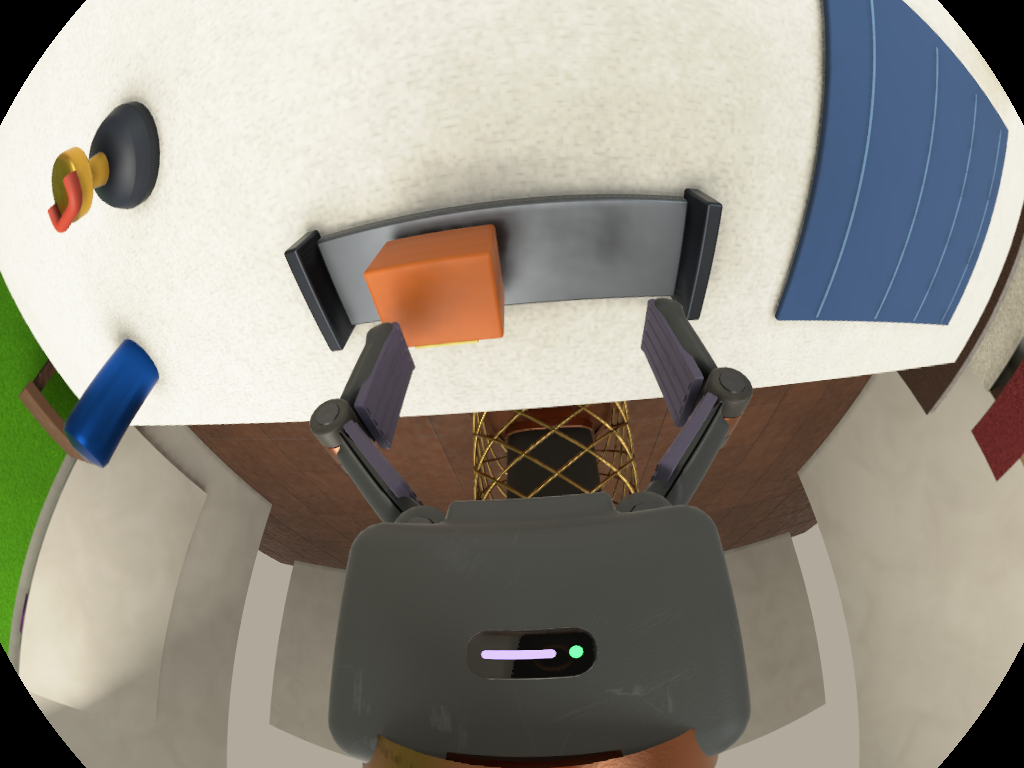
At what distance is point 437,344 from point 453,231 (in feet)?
0.180

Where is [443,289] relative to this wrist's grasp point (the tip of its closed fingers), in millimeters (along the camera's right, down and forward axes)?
(-34, -19, 5)

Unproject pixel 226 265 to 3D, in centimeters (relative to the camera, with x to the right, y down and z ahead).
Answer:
(-19.2, -8.0, 16.7)

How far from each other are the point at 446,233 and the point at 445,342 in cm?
5.2

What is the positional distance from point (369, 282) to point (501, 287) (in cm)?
6.3

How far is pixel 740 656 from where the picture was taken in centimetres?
3.3

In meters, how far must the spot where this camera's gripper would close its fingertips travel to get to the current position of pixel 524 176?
0.080

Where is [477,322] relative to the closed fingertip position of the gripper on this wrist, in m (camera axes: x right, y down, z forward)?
(-0.020, -0.007, 0.017)

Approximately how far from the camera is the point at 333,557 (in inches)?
132.59

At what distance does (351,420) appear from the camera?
0.312 feet

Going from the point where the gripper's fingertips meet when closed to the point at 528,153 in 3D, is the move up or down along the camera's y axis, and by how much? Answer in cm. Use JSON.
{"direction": "up", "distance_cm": 8.8}

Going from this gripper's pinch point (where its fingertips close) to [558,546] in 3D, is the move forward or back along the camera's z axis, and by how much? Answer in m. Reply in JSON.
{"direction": "back", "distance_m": 0.083}

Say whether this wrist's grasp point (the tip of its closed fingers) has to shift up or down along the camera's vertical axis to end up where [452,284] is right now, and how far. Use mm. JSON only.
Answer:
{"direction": "up", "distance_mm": 20}

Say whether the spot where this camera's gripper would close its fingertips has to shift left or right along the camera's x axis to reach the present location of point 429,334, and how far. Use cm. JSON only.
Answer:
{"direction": "left", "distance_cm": 4.3}

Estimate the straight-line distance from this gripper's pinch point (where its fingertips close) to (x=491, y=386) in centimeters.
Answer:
11.9

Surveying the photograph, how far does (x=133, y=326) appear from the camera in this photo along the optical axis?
0.620ft

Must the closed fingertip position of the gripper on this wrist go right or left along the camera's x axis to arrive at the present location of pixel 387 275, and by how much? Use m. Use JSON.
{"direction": "left", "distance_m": 0.057}

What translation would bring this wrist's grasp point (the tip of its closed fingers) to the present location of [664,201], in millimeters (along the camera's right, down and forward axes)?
(71, -70, 10)

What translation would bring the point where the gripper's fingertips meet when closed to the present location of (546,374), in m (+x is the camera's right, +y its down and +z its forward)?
(0.019, 0.014, 0.107)

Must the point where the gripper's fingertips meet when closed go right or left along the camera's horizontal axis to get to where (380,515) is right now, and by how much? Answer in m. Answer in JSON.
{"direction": "left", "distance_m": 0.040}
